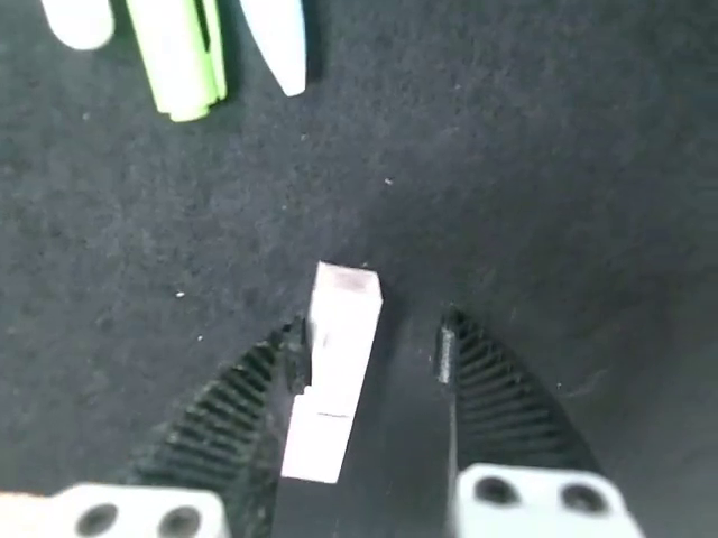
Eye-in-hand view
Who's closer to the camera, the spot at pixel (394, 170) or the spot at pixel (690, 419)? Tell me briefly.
The spot at pixel (394, 170) is closest.

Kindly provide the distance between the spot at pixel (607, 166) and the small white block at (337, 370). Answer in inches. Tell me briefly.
roughly 3 inches

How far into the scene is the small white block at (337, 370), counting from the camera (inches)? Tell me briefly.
5 inches or so.

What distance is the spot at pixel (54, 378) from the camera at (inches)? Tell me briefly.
It's 6 inches away.

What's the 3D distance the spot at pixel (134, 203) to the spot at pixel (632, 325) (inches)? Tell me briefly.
The distance is about 5 inches.

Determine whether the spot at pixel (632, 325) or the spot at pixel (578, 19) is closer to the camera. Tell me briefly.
That would be the spot at pixel (578, 19).

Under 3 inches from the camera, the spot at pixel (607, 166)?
No.

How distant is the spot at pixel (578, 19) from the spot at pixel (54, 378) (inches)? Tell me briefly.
They're about 6 inches apart.

